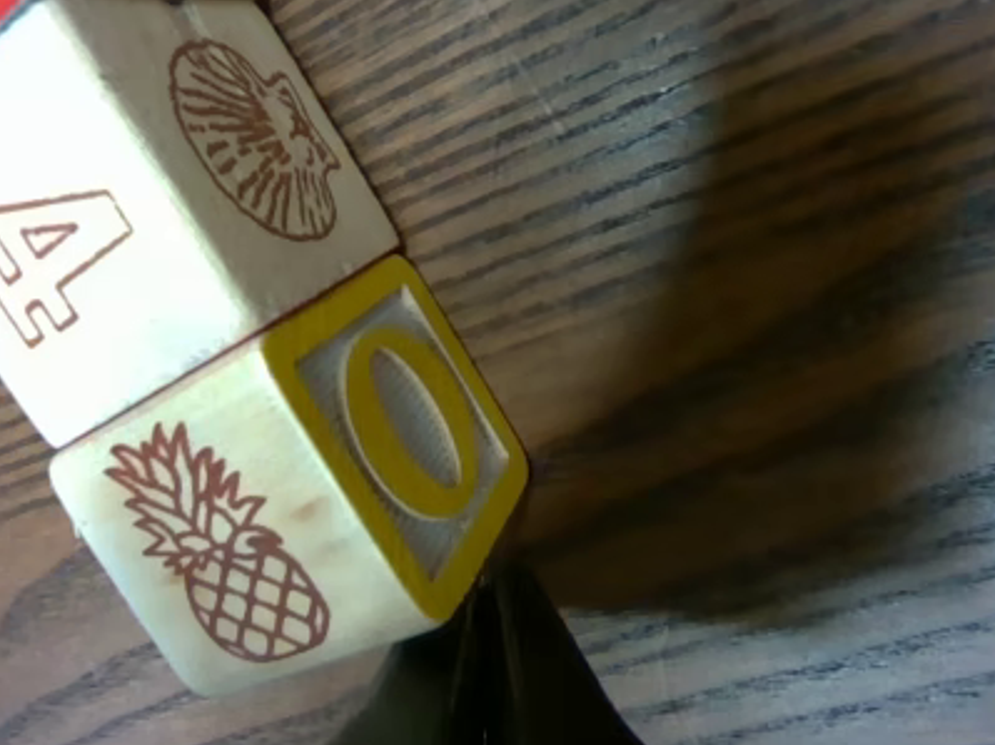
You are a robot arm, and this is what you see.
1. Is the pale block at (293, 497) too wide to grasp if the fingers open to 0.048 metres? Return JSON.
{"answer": false}
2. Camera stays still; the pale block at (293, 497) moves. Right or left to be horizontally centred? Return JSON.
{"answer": "right"}
